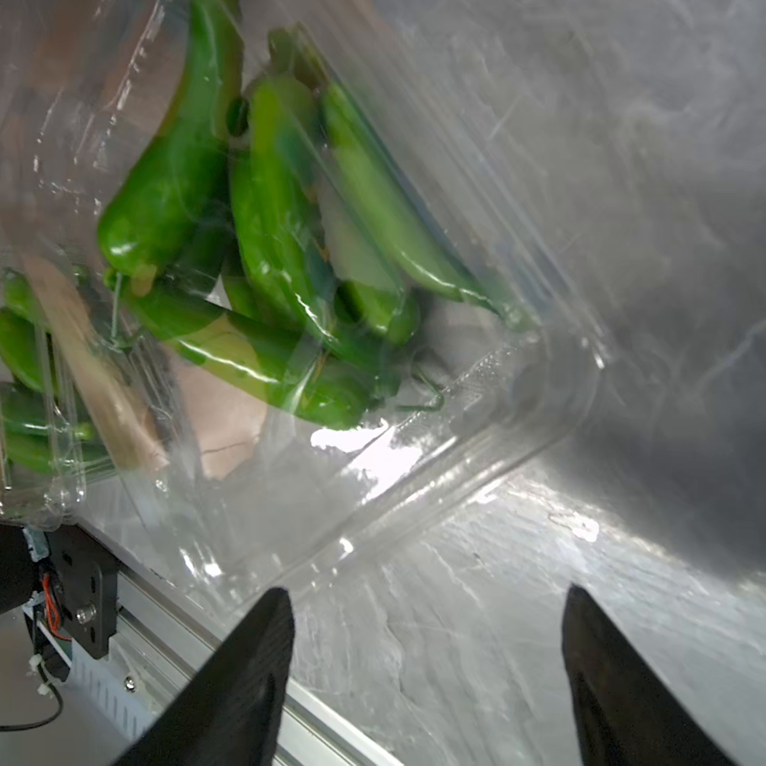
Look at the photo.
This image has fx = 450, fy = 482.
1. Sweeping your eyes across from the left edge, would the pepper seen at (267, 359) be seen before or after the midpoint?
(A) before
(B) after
A
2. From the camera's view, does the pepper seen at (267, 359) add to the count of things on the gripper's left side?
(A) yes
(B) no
A
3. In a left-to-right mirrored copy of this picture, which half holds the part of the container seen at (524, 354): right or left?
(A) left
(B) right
A
